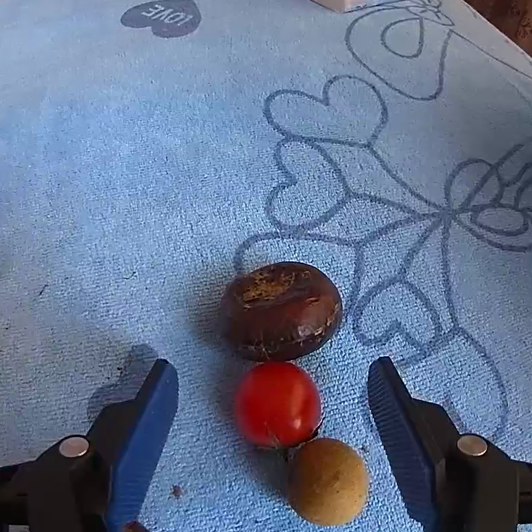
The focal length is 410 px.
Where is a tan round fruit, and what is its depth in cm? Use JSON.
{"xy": [326, 477], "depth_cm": 10.5}
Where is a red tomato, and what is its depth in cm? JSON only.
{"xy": [278, 402], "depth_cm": 11.7}
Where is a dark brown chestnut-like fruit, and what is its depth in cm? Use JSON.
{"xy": [282, 310], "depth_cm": 12.4}
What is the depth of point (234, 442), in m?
0.126
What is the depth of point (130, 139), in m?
0.192
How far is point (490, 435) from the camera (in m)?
0.131
